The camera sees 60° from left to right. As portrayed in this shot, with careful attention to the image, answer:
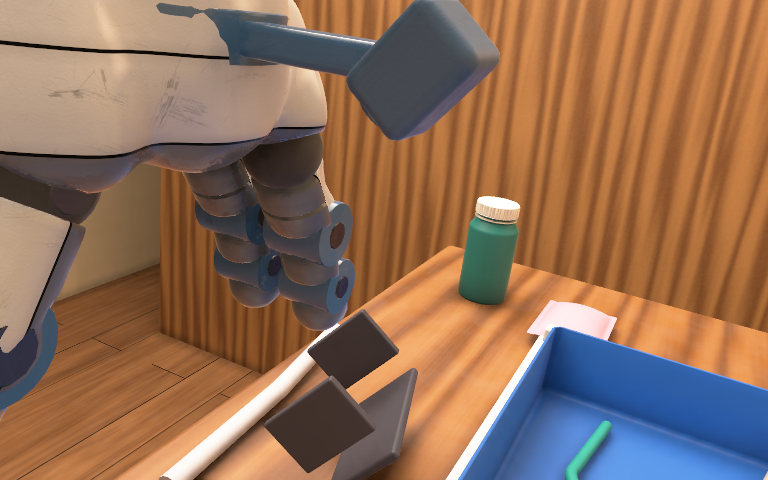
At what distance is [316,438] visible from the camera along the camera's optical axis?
491 mm

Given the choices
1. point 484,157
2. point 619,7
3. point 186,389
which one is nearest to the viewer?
point 619,7

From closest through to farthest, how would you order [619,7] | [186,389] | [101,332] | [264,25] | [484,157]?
[264,25]
[619,7]
[484,157]
[186,389]
[101,332]

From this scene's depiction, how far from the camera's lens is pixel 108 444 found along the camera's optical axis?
1.647m

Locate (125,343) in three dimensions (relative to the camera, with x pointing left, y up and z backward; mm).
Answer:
(827, -331, -2108)

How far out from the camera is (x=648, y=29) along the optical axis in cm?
133.2

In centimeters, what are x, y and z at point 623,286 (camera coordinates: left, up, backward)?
(-53.8, -10.4, -148.0)

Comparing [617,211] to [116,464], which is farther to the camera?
[116,464]

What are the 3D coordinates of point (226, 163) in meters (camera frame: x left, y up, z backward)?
(0.041, 0.020, -0.171)

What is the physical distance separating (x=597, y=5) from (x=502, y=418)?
3.721ft

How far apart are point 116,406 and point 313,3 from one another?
1.192 metres

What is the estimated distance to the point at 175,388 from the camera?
1909mm

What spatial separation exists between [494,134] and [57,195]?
4.740 ft

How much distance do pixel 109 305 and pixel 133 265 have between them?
0.990 feet

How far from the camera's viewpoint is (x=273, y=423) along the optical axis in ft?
1.618

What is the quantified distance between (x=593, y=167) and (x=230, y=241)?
131.9 centimetres

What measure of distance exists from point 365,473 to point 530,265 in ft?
3.733

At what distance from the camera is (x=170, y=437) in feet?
5.583

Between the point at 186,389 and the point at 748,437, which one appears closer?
the point at 748,437

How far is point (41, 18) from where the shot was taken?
0.406 ft

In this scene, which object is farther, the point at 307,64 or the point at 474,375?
the point at 474,375

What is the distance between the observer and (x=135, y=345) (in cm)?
210.4

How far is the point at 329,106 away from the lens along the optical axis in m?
1.702
